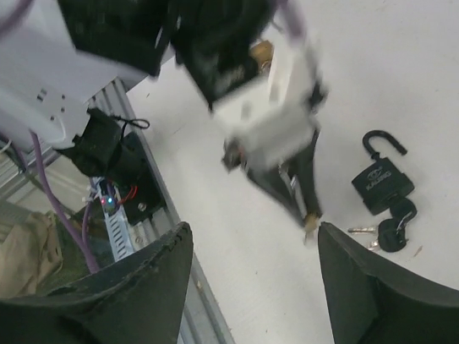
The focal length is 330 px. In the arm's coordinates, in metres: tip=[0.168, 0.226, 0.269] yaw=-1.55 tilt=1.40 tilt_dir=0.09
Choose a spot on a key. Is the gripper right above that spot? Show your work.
Key: pixel (391, 240)
Where the gripper would land: (346, 311)
Error right in the picture ≈ 0.059 m
Error up in the picture ≈ 0.070 m
Picture right, in the arm's axes = (cos(yaw), sin(yaw)) = (cos(-1.55), sin(-1.55)) = (0.021, -1.000)
Picture up, in the arm's axes = (-sin(yaw), cos(yaw)) = (1.000, 0.021)
Move = error right × picture right + error up × picture up = 0.059 × (0.021, -1.000) + 0.070 × (1.000, 0.021) = (0.071, -0.058) m
New position = tip + move = (0.168, 0.226) + (0.071, -0.058) = (0.239, 0.168) m
Distance to move = √(0.071² + (-0.058)²) = 0.092 m
Lined up (within 0.02 m)? 0.092 ≥ 0.02, so no
